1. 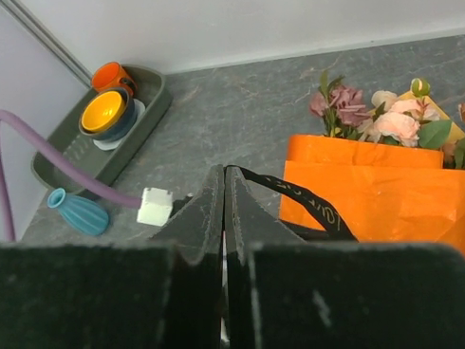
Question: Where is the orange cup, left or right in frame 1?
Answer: left

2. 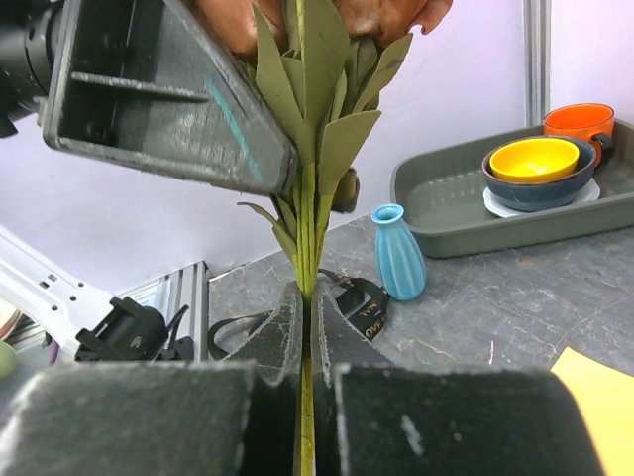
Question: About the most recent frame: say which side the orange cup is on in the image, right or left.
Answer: right

